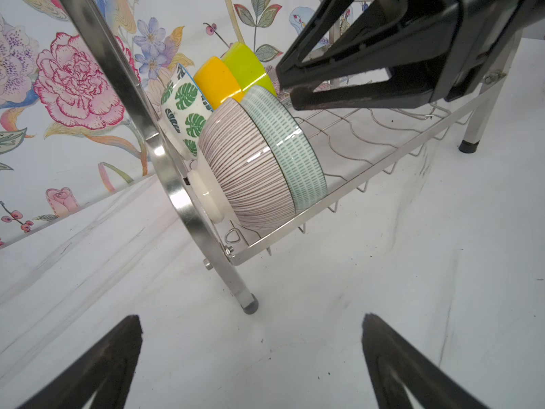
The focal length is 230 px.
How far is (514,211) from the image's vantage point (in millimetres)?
240

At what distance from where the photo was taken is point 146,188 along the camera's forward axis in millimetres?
390

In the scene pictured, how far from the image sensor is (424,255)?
0.749ft

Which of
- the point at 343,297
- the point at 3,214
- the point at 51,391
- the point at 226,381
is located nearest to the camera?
the point at 51,391

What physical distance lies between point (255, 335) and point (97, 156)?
0.41m

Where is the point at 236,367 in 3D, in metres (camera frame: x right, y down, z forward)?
(-0.032, 0.129, 0.195)

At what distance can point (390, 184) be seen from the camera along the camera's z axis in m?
0.29

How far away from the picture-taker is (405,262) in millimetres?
227

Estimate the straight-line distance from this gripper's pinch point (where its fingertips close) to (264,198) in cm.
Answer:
8.5

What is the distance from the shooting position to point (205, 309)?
9.14 inches

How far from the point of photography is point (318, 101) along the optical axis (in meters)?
0.16

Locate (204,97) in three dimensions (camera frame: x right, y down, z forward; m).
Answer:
(-0.075, -0.109, 0.242)

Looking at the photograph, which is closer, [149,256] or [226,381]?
[226,381]

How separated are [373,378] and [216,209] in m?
0.13

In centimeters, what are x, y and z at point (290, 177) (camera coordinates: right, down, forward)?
(1.1, -1.8, 16.4)

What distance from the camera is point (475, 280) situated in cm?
20.8

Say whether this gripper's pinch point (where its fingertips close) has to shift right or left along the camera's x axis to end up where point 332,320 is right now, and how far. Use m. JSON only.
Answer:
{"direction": "right", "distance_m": 0.060}

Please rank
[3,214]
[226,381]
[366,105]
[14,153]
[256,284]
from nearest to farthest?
[366,105] < [226,381] < [256,284] < [14,153] < [3,214]

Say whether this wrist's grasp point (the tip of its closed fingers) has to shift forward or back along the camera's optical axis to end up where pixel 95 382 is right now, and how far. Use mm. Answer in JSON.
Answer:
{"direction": "back", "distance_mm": 30}

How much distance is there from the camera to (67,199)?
415 millimetres

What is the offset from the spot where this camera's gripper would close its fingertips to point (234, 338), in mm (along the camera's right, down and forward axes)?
(-26, 65, 115)

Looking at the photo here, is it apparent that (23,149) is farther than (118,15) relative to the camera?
Yes

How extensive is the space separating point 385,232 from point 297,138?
0.15m

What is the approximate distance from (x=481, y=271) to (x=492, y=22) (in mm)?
186

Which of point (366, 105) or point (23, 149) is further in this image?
point (23, 149)

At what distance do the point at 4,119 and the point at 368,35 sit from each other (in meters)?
0.51

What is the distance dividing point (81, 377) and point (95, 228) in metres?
0.37
